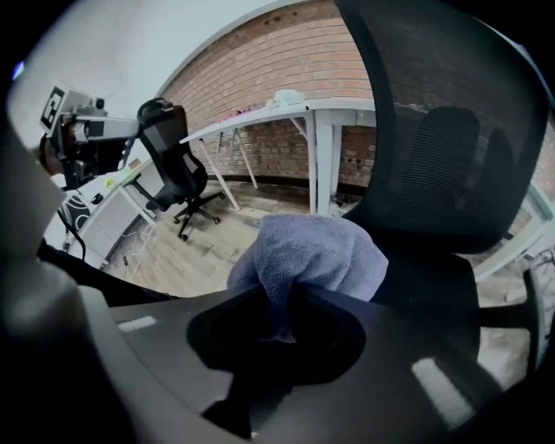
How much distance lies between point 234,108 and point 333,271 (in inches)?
53.93

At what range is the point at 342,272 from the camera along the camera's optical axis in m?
0.091

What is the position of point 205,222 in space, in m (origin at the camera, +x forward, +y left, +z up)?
(1.217, 0.744, -0.008)

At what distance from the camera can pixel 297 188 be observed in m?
1.269

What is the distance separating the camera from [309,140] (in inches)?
18.96

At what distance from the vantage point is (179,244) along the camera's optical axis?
110.2 centimetres

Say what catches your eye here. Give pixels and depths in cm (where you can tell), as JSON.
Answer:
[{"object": "mesh backrest", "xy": [451, 157]}, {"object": "cloth", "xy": [316, 252], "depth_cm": 9.0}]

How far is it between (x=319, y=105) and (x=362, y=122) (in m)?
0.131

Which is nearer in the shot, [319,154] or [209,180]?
[319,154]

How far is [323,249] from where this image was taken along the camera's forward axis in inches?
3.62

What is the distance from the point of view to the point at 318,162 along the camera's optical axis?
45.5 cm

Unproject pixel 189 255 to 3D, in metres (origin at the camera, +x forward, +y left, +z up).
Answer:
(0.990, 0.786, -0.293)

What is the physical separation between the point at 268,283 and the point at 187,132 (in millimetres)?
1304

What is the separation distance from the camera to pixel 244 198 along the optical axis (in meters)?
1.338

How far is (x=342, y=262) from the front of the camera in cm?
9.2

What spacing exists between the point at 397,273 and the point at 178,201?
4.160 ft

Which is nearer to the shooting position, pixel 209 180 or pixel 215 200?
pixel 215 200
